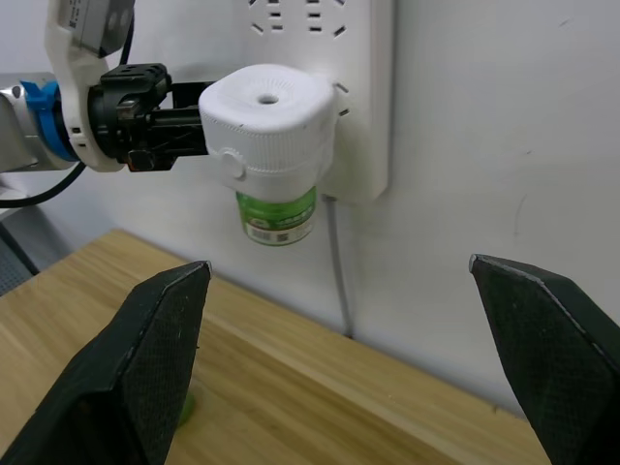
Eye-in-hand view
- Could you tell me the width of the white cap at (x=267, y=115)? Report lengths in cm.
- 6.2 centimeters, roughly.
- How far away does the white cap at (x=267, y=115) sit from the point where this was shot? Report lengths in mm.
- Somewhere near 155 millimeters.
